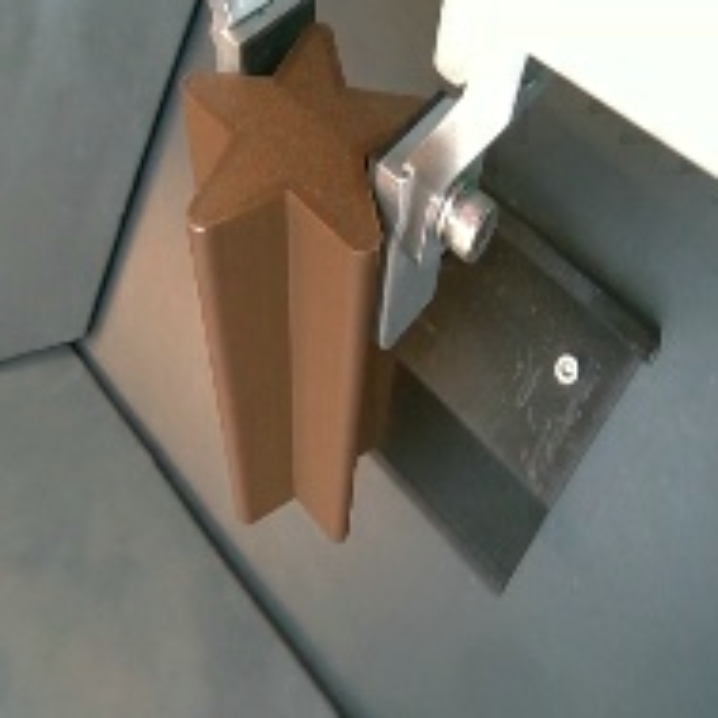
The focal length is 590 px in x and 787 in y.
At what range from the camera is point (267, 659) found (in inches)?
13.62

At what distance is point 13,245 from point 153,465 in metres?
0.146

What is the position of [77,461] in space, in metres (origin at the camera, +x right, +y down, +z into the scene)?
(-0.191, 0.052, 0.386)

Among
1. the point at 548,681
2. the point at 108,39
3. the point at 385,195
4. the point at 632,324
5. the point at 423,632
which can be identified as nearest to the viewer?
the point at 385,195

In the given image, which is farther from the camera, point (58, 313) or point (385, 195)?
point (58, 313)

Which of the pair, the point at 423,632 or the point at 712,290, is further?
the point at 423,632

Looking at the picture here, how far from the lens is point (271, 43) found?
5.50 inches

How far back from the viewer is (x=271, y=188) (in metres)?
0.113

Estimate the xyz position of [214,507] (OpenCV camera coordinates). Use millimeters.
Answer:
(-94, 72, 379)

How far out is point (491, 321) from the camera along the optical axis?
287mm

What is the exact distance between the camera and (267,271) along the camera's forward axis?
121mm

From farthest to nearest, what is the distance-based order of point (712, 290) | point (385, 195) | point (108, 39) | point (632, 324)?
point (108, 39) > point (712, 290) > point (632, 324) > point (385, 195)

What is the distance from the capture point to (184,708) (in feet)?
1.089

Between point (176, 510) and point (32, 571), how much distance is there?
0.094 metres

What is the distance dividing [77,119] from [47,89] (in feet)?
0.070

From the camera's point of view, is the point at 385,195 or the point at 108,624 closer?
the point at 385,195

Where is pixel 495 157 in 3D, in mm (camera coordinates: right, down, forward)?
(65, -72, 289)

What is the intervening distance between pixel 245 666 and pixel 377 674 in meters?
0.078

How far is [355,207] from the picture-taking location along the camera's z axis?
0.113 m

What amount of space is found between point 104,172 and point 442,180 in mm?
324

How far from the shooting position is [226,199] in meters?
0.111

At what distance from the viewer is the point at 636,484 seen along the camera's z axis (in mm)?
273

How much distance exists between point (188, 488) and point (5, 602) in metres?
0.123
